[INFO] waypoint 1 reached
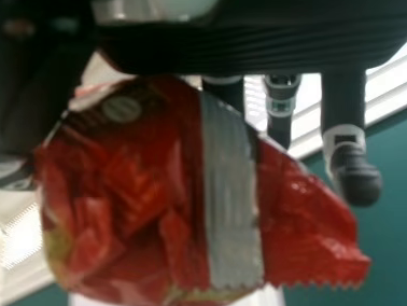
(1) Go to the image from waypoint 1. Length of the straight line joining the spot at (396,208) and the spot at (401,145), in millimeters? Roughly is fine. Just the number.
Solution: 103
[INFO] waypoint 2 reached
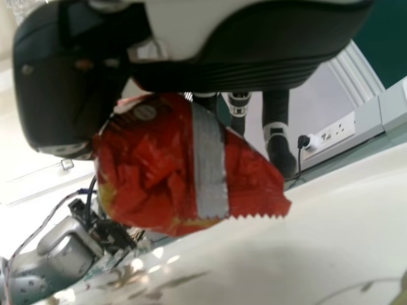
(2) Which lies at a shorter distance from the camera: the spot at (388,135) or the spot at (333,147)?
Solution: spot at (388,135)
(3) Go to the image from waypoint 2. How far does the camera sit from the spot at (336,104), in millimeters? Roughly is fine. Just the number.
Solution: 716
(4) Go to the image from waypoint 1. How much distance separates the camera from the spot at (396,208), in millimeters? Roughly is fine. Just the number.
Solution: 586
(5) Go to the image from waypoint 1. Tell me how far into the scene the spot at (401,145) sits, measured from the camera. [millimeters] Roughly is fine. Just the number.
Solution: 608
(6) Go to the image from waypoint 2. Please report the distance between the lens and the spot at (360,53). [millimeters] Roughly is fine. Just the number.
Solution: 575
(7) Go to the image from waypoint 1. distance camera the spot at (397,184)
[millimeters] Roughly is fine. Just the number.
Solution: 595
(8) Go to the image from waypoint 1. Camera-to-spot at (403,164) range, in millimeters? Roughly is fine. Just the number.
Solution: 599
